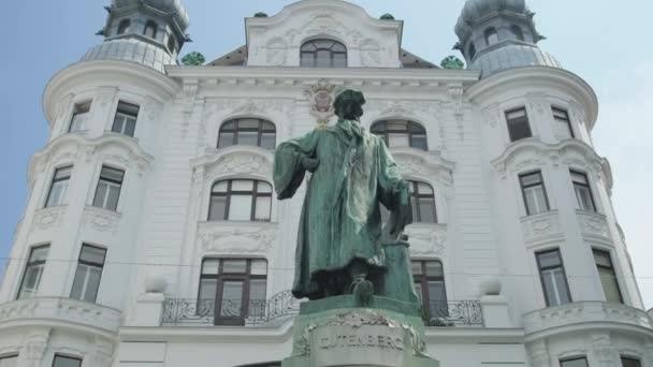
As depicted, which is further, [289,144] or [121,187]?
[121,187]

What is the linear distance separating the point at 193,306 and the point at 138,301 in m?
1.45

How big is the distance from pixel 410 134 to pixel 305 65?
4569 mm

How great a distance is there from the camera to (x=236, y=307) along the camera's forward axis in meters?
16.7

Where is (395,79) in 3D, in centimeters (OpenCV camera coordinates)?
(236, -354, 2183)

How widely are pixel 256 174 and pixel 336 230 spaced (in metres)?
13.9

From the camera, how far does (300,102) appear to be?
21531 mm

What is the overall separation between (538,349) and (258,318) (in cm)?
703

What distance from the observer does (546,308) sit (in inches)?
637

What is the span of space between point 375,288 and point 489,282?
11378 mm

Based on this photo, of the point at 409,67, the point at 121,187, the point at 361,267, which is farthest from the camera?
the point at 409,67

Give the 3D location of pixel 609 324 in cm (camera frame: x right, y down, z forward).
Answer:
(686, 342, 1550)

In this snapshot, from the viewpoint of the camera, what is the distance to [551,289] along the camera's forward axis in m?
16.9

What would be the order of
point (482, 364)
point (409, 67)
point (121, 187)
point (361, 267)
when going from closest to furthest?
point (361, 267)
point (482, 364)
point (121, 187)
point (409, 67)

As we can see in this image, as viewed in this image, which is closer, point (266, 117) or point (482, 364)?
point (482, 364)

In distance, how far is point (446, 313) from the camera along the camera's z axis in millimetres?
16562

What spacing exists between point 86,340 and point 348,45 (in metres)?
13.4

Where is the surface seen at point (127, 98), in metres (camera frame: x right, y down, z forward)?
(-6.42, -2.75, 20.61)

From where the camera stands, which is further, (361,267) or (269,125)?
(269,125)

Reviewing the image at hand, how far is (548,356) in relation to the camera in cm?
1568

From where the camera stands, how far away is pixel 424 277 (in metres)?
17.7

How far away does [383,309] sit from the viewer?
5340 mm

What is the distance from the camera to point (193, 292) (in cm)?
1692
